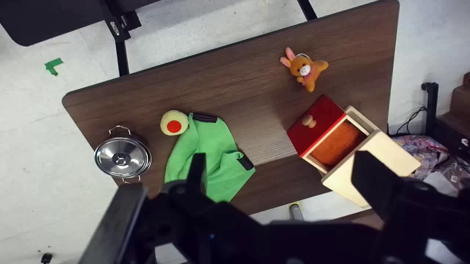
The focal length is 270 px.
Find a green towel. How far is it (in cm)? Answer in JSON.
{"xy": [216, 144], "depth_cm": 58.4}
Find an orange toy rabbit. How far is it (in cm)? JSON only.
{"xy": [307, 70], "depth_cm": 48.5}
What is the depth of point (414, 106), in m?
1.619
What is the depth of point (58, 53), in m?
1.138
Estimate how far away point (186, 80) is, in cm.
50.2
